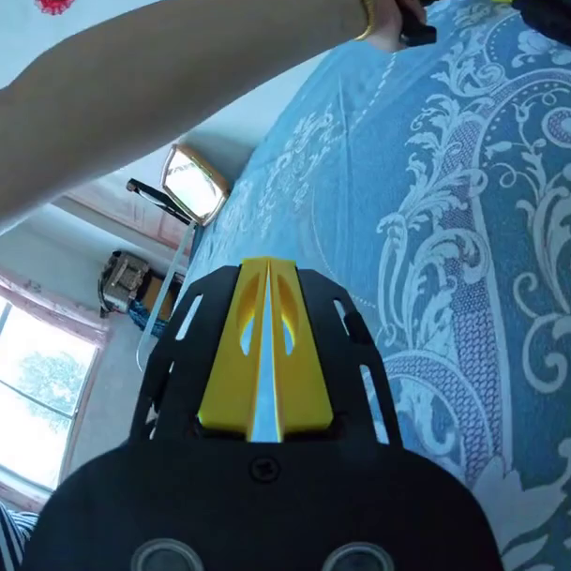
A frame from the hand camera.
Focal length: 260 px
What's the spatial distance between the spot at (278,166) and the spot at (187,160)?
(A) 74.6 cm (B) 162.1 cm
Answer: A
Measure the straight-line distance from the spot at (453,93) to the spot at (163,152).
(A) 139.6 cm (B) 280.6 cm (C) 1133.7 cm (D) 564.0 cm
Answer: A
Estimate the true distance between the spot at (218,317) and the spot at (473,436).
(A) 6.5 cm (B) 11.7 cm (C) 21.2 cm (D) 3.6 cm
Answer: B
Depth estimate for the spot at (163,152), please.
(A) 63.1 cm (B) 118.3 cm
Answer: B
